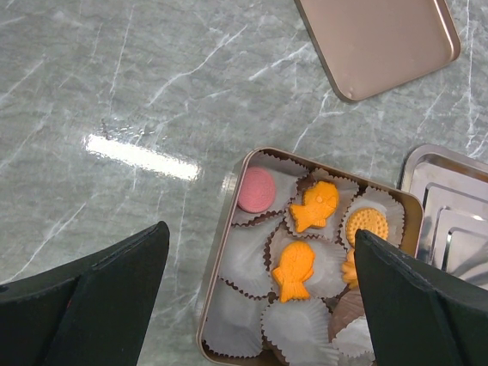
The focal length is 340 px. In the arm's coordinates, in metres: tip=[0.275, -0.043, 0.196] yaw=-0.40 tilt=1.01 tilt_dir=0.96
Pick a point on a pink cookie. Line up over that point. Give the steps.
Pink cookie: at (259, 190)
Spot straight below the gripper: (210, 229)
Error right in the picture ≈ 0.044 m
Error up in the picture ≈ 0.038 m
Picture right, in the arm's axes = (cos(yaw), sin(yaw)) = (cos(-0.40), sin(-0.40)) = (0.921, -0.389)
Picture up, in the arm's axes = (-sin(yaw), cos(yaw)) = (0.389, 0.921)
Move = error right * picture right + error up * picture up = 0.044 * (0.921, -0.389) + 0.038 * (0.389, 0.921) = (0.055, 0.018) m
New position = tip + move = (0.275, -0.043) + (0.055, 0.018) = (0.330, -0.025) m
Distance to move = sqrt(0.055^2 + 0.018^2) = 0.058 m
Lined up to begin with (within 0.02 m)? 0.058 >= 0.02, so no
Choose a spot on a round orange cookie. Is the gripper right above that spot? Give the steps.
Round orange cookie: at (365, 218)
Spot straight below the gripper: (210, 229)
Error right in the picture ≈ 0.161 m
Error up in the picture ≈ 0.013 m
Picture right, in the arm's axes = (cos(yaw), sin(yaw)) = (cos(-0.40), sin(-0.40)) = (0.921, -0.389)
Picture up, in the arm's axes = (-sin(yaw), cos(yaw)) = (0.389, 0.921)
Move = error right * picture right + error up * picture up = 0.161 * (0.921, -0.389) + 0.013 * (0.389, 0.921) = (0.153, -0.051) m
New position = tip + move = (0.275, -0.043) + (0.153, -0.051) = (0.428, -0.094) m
Distance to move = sqrt(0.153^2 + (-0.051)^2) = 0.161 m
Lined up (within 0.02 m)? 0.161 >= 0.02, so no
